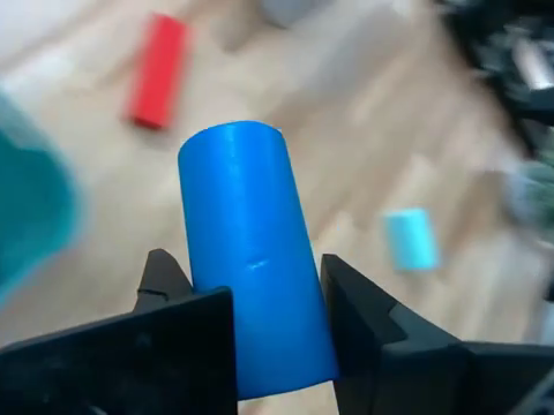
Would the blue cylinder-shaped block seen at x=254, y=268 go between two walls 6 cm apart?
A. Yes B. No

A

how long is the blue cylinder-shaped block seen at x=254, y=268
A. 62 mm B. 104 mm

A

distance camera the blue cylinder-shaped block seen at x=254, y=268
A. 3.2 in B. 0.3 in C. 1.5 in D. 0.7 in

A

